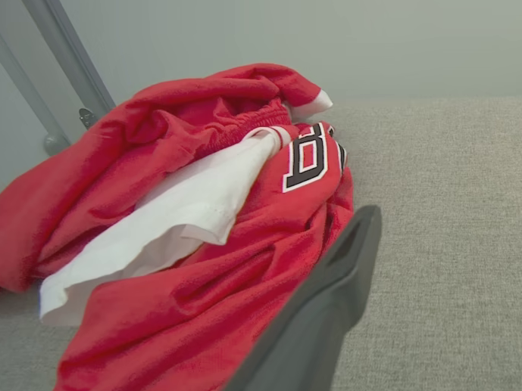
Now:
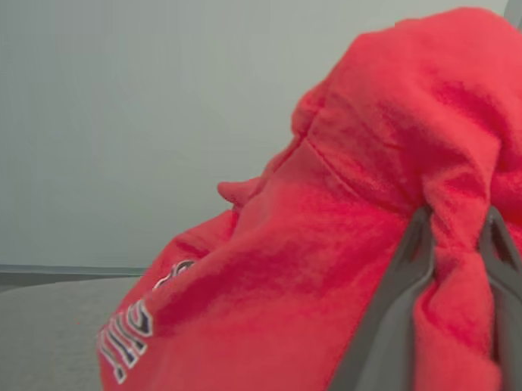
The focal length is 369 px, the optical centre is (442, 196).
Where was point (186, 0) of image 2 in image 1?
out of view
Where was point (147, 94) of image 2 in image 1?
out of view
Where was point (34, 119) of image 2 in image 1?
[239, 39]
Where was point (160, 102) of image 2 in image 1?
[316, 4]
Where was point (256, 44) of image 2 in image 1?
out of view
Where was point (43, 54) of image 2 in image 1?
out of view
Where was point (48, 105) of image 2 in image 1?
[246, 25]
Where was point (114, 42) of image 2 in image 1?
out of view
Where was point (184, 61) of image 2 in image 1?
out of view
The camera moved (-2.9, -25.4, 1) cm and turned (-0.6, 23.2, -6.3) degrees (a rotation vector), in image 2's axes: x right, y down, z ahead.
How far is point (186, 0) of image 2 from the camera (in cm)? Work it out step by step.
Match in image 1: out of view, so can't triangulate
Depth by eye ≈ 43.4 cm
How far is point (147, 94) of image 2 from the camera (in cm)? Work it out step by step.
Match in image 1: out of view, so can't triangulate
Depth by eye ≈ 49.1 cm
